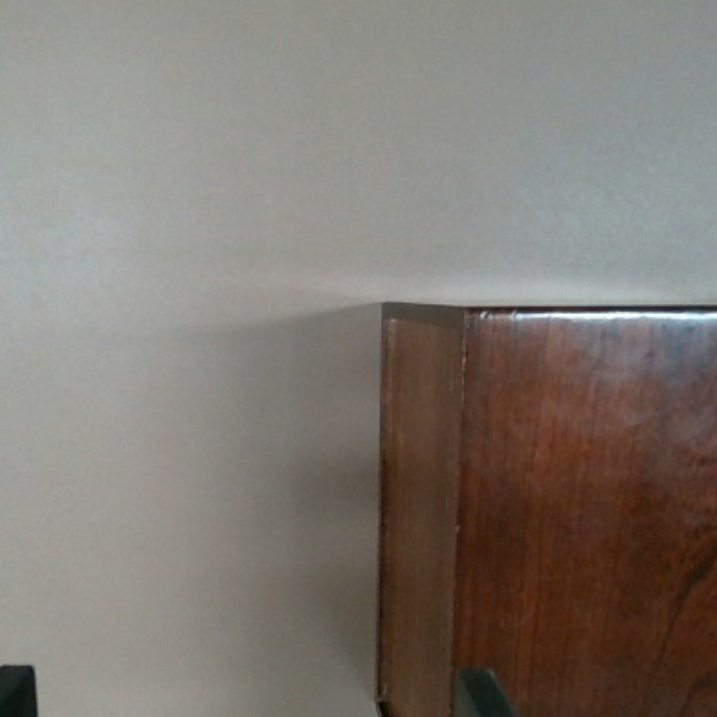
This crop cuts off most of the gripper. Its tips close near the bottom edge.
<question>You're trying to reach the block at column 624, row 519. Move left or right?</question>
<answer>right</answer>
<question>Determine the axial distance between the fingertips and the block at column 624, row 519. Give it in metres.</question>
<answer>0.216</answer>
